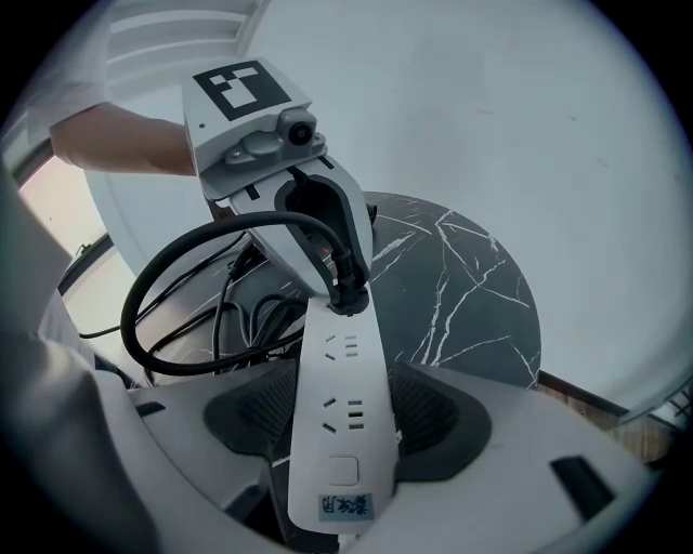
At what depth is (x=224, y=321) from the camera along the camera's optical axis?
16.0cm

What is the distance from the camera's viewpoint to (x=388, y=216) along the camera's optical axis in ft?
1.113

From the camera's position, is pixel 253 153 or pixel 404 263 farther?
pixel 404 263

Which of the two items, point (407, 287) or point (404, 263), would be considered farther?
point (404, 263)

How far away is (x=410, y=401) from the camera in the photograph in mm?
63

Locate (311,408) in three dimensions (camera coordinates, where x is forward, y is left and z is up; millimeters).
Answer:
(69, 18, -65)

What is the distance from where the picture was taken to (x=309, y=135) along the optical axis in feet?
0.310

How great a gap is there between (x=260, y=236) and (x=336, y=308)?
0.075 metres

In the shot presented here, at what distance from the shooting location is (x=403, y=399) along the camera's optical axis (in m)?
0.068

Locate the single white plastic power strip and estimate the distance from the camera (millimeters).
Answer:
(337, 378), 80 millimeters

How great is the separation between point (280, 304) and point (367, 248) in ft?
0.356

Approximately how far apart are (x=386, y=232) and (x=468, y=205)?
1.228ft

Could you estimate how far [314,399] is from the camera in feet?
0.238

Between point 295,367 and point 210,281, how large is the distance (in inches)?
9.28

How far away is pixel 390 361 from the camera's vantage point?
0.398 feet

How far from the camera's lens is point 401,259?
0.222 meters

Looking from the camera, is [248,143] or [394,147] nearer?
[248,143]

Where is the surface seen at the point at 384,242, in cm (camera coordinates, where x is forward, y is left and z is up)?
(25.7, -6.2, 6.0)
